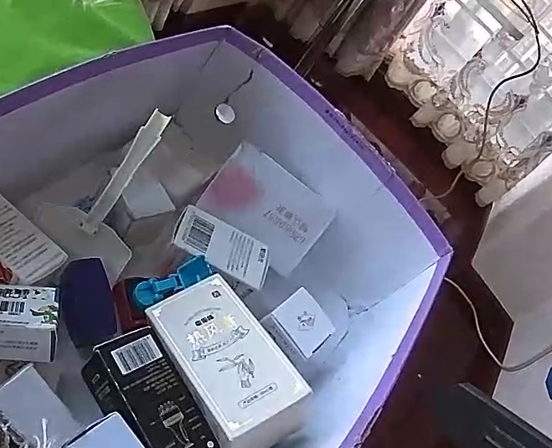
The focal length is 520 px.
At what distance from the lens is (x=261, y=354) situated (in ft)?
0.90

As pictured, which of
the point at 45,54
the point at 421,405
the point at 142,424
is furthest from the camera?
the point at 421,405

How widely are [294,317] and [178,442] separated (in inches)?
4.90

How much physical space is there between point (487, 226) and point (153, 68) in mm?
1478

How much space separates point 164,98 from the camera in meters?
0.40

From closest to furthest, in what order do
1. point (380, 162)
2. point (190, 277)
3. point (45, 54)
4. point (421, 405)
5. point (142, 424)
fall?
1. point (142, 424)
2. point (45, 54)
3. point (190, 277)
4. point (380, 162)
5. point (421, 405)

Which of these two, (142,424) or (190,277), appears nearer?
(142,424)

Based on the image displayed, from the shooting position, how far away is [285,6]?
165.3cm

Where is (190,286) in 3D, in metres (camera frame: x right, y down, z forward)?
(-0.051, 0.038, 0.305)

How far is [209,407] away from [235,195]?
17.5cm

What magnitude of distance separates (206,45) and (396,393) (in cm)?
97.6

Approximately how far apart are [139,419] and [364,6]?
1.58 metres

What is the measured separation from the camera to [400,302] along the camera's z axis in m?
0.38

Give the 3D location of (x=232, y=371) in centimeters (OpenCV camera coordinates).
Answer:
(-2.2, 7.8, 26.6)

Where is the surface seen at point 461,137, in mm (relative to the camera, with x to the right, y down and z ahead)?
(622, -297, 1623)

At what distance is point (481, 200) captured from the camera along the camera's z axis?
168.5cm

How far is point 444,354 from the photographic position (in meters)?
1.29

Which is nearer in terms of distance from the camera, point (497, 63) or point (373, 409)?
point (373, 409)

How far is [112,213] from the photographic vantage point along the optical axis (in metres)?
0.33

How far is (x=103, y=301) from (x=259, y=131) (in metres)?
0.20

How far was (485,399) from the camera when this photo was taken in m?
0.14

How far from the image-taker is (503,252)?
1418 millimetres

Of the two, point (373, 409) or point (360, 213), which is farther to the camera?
point (360, 213)
